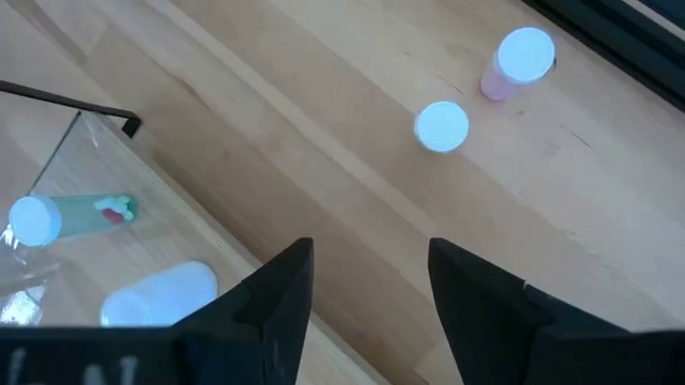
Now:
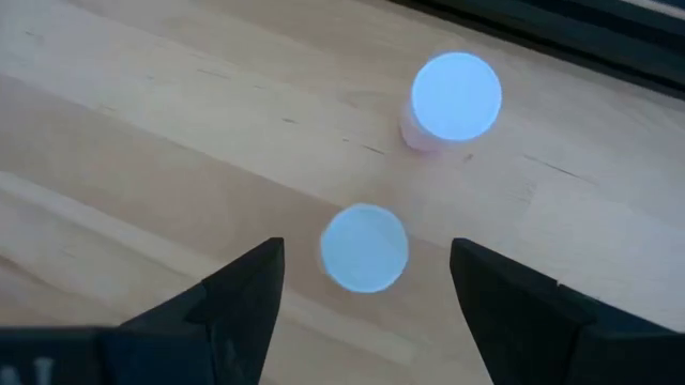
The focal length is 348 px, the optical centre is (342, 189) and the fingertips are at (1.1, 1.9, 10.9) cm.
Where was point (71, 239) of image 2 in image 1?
[236, 88]
